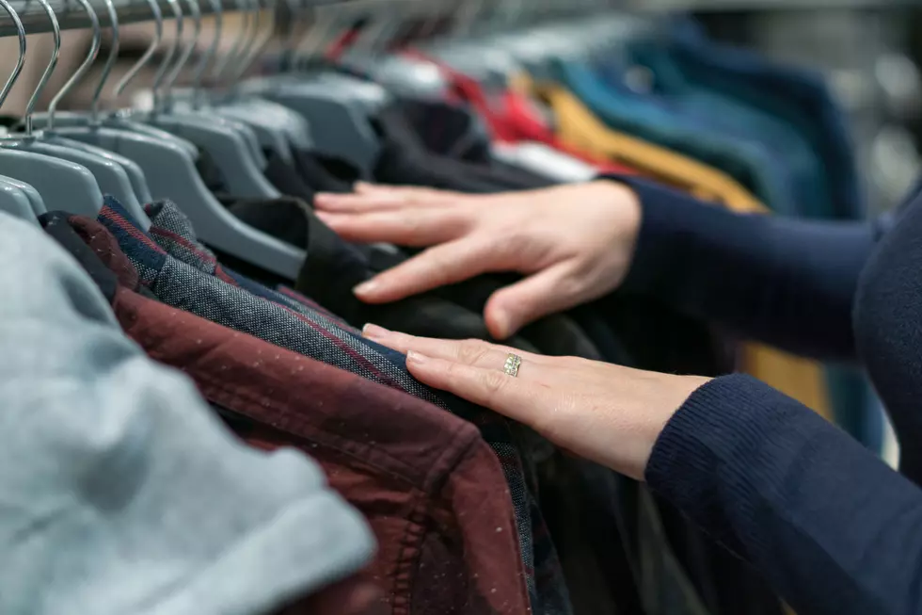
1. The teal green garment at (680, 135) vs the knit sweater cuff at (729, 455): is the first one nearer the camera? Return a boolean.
False
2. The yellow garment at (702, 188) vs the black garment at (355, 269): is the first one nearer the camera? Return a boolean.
False
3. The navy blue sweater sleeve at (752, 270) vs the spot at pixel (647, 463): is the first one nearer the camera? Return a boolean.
False
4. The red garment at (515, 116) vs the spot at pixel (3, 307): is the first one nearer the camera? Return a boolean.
False
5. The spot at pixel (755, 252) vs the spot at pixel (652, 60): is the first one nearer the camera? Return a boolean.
True
